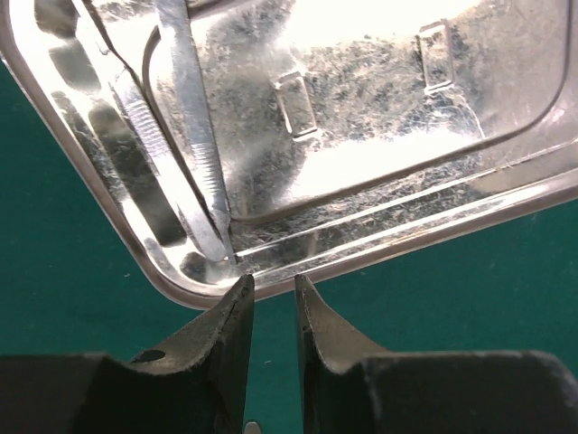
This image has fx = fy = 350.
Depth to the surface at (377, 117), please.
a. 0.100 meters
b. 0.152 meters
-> b
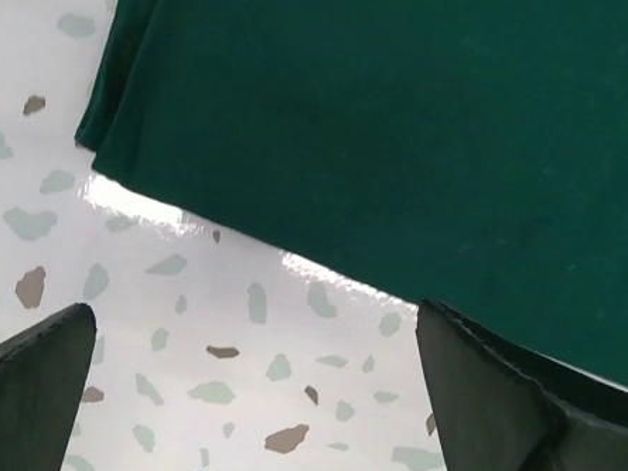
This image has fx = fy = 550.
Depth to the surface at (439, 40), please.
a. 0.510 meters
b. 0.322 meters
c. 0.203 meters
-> c
